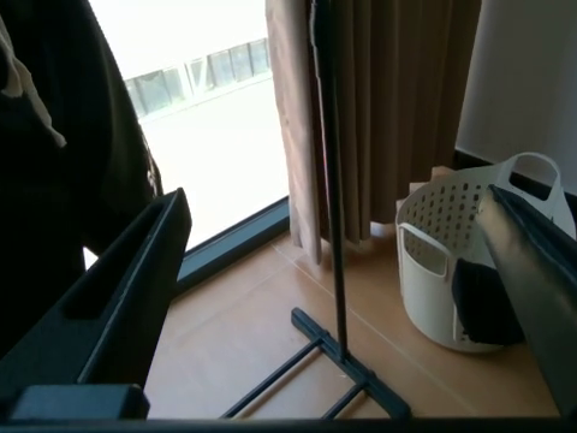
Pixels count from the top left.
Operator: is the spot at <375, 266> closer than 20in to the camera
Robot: no
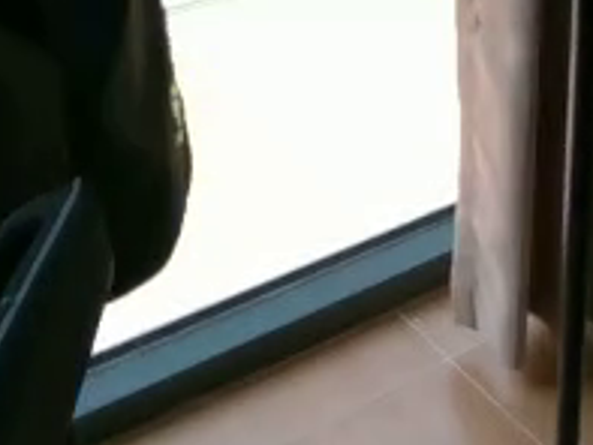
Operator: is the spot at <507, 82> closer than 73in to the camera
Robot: yes
